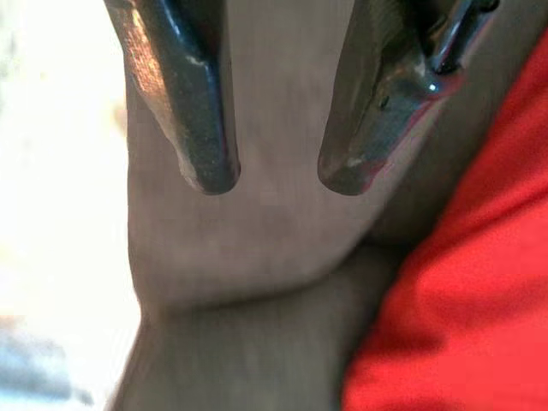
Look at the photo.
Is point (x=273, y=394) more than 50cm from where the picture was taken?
no

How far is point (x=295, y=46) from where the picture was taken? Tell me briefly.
Point (x=295, y=46) lies at roughly 21.4cm from the camera.

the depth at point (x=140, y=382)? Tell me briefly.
Along the camera's viewing axis, point (x=140, y=382) is 36.0cm out.

